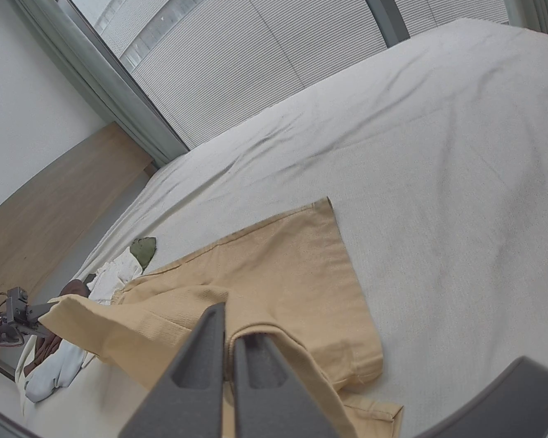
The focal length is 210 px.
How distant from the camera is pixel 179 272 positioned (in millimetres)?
362

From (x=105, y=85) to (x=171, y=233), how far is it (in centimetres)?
112.5

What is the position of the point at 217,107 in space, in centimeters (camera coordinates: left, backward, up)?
(30.9, -109.7, 63.8)

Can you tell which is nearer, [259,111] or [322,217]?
[322,217]

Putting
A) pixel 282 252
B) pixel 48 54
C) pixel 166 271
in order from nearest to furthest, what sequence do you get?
pixel 282 252 → pixel 166 271 → pixel 48 54

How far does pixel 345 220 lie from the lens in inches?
11.17

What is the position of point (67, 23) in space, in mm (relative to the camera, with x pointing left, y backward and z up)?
(1146, -542, 1137)

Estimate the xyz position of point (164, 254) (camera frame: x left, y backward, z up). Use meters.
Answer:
(0.253, -0.460, -0.089)

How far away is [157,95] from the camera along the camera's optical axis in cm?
106.5

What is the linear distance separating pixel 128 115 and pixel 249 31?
34.03 inches

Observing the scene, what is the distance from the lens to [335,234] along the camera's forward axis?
0.897 ft

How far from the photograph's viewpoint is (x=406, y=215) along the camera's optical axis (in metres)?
0.241

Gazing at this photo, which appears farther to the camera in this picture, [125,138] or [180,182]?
[125,138]

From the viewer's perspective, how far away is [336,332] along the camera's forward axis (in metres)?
0.185

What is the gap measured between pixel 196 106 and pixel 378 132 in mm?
1099

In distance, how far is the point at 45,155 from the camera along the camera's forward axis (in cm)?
69.1

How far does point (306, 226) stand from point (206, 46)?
114.0cm

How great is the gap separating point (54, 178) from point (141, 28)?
997mm

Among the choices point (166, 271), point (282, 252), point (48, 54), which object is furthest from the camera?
point (48, 54)

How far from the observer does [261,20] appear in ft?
2.564

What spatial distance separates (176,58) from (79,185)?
90.1 cm

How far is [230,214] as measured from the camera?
441 mm

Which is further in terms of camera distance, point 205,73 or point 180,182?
point 205,73
